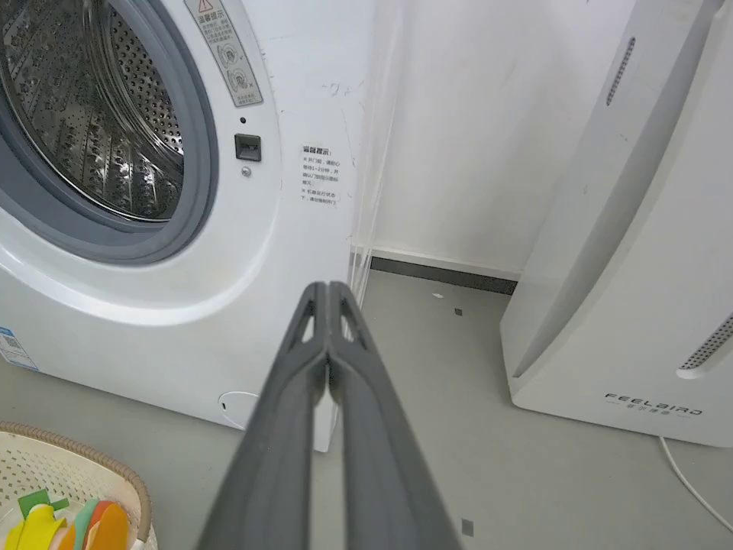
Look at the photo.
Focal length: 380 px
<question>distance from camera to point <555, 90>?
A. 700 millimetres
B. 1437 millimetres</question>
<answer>A.</answer>
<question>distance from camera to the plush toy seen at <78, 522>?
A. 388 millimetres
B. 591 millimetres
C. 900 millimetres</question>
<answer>A.</answer>
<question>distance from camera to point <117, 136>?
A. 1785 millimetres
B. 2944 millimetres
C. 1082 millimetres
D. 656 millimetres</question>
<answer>D.</answer>
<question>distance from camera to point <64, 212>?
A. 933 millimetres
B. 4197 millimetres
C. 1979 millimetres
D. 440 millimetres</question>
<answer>D.</answer>
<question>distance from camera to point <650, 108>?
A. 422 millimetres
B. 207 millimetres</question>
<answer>A.</answer>
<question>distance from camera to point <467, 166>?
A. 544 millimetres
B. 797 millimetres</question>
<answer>B.</answer>
